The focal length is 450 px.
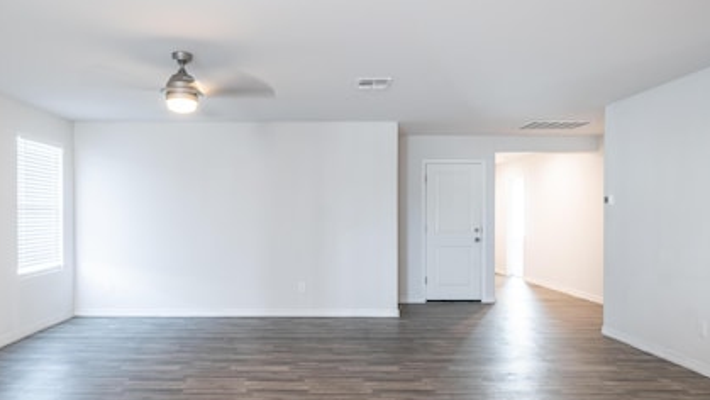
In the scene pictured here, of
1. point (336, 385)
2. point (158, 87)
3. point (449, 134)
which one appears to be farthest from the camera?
point (449, 134)

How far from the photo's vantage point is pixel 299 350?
441 centimetres

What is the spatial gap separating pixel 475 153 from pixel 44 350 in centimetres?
625

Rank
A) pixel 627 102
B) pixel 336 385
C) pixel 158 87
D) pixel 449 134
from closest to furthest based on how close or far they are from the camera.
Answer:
pixel 336 385, pixel 158 87, pixel 627 102, pixel 449 134

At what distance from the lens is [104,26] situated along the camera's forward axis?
9.11 ft

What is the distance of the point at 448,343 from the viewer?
15.7ft

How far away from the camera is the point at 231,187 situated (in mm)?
5843

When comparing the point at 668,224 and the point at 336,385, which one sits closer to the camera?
the point at 336,385

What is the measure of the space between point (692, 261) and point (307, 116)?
4.09 metres

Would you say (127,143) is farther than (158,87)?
Yes

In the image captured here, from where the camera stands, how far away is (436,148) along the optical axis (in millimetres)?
7305

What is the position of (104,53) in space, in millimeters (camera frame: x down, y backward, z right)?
(-1079, -3237, -1863)

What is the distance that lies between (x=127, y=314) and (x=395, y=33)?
4.88m

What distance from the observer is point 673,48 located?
3505 millimetres

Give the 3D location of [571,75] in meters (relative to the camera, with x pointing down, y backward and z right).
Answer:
(-1.05, -4.07, 1.82)

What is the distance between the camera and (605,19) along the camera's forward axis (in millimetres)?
2918

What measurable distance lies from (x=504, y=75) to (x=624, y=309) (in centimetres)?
289

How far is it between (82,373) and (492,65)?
13.8 ft

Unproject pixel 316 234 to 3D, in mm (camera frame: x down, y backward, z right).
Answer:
(467, -5939, -541)

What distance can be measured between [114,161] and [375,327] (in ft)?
12.9

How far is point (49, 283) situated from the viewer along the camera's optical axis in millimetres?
5045

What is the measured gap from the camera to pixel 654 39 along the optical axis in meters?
3.31

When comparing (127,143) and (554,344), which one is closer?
(554,344)
